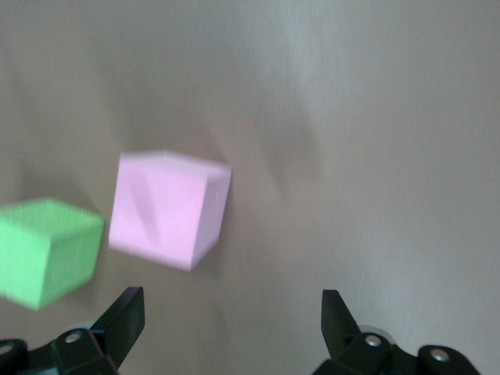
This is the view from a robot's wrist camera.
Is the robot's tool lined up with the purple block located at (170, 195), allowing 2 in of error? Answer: No.
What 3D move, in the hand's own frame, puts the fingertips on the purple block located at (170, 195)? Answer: Left by 1.6 in, up by 2.2 in, forward by 1.3 in.
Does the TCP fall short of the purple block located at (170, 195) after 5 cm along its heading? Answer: No.
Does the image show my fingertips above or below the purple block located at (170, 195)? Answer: Below.
